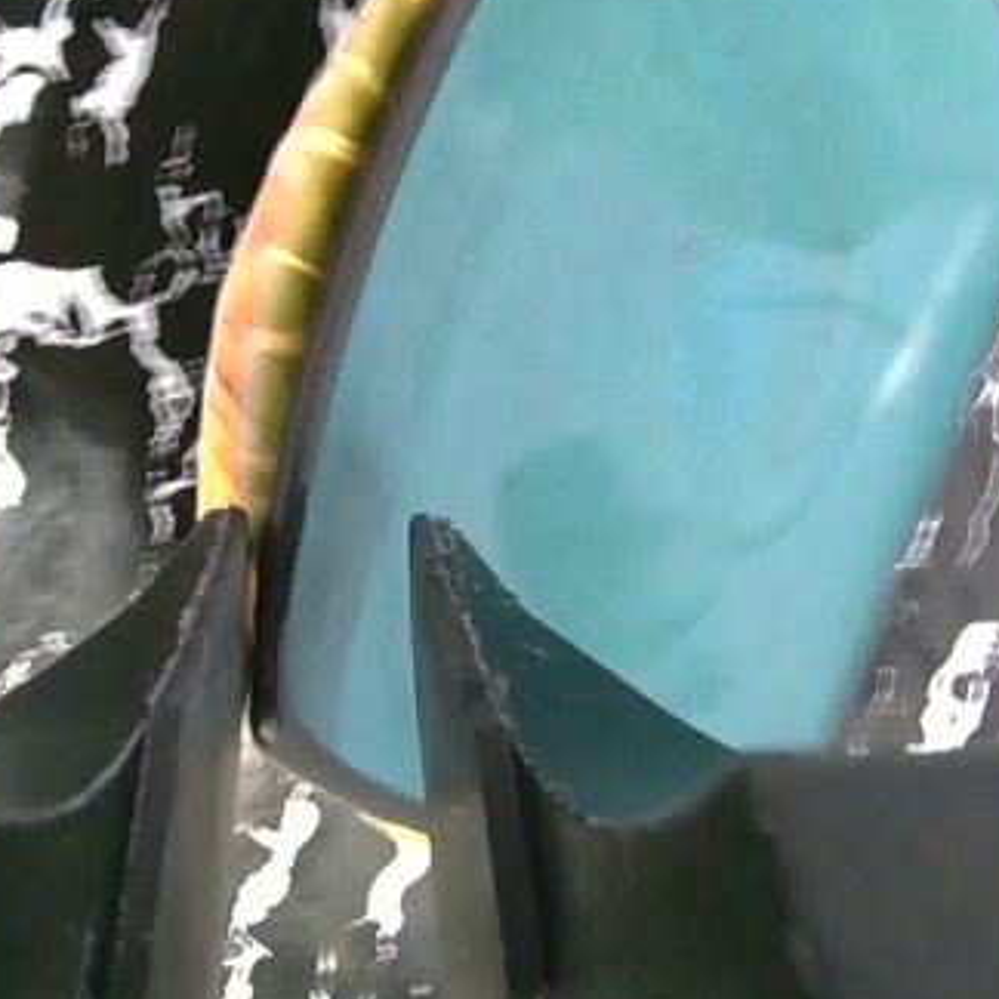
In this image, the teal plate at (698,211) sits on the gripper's right.
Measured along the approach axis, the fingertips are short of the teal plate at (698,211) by 5.8 cm.
